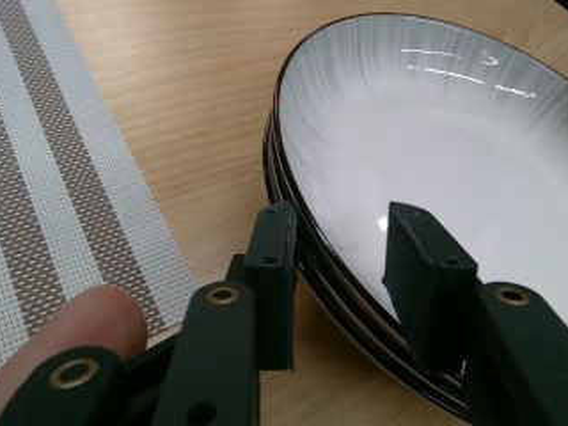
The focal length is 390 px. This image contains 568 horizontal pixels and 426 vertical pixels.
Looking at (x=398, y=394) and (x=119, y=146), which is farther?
(x=119, y=146)

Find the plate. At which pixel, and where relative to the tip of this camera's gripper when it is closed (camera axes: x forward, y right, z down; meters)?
(483, 178), offset (0.066, 0.079, -0.024)

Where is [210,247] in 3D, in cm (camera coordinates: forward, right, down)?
(14.4, -2.7, 1.3)

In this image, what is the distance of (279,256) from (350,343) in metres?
0.079

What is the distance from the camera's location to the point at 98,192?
14.6 centimetres

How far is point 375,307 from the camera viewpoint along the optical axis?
0.086 m

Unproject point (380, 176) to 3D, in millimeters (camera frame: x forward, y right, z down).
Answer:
(161, 41, -15)

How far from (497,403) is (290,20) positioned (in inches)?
9.59

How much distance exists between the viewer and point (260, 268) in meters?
0.071

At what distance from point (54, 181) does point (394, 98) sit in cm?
14.7

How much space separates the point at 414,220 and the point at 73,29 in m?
0.192

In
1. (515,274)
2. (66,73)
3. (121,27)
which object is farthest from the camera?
(121,27)

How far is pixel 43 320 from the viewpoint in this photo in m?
0.118

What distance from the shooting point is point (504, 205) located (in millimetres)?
173

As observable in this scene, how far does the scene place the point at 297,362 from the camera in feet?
0.425

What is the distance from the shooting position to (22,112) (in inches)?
6.21

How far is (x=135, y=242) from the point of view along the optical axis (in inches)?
5.44

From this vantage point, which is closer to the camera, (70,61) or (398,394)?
(398,394)
